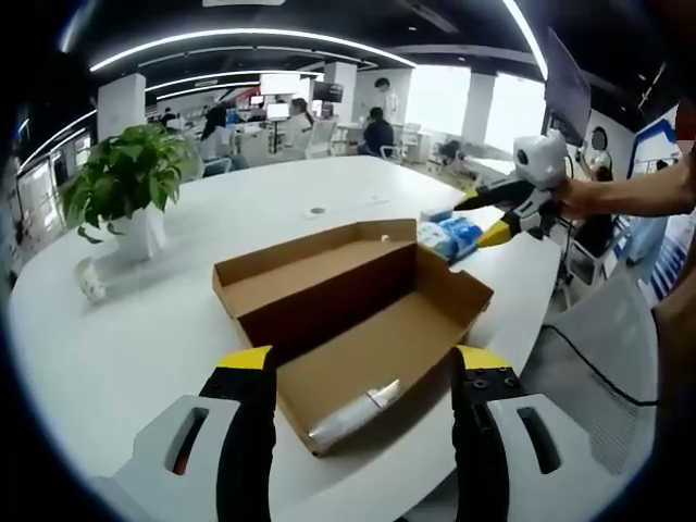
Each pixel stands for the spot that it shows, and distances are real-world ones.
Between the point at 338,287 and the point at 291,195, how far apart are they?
1.656 feet

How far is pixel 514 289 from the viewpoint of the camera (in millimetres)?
423

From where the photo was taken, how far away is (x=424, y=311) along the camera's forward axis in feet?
1.171

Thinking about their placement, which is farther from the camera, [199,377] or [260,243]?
[260,243]

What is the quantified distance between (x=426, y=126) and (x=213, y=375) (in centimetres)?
597.6

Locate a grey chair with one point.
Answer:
(609, 349)

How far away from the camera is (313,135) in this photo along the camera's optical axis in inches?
89.11

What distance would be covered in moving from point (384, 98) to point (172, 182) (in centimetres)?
407.6

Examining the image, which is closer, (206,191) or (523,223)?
(523,223)

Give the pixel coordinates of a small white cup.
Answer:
(89, 285)

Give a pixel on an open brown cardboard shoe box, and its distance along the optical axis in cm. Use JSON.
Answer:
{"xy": [360, 310], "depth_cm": 34.4}

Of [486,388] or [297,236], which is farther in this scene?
[297,236]

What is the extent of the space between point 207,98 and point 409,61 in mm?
5626

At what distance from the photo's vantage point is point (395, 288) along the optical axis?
1.241ft

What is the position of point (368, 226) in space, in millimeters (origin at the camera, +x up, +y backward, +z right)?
(52, -458, 20)

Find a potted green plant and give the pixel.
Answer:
(123,186)

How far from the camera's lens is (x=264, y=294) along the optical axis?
27.0 cm

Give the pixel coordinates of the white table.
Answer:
(140, 337)

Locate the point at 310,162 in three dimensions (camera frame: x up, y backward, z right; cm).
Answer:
(45.2, -107.9, -23.8)

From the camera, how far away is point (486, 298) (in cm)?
28.7

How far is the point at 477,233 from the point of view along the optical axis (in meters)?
0.522

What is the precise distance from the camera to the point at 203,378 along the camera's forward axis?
0.704 ft
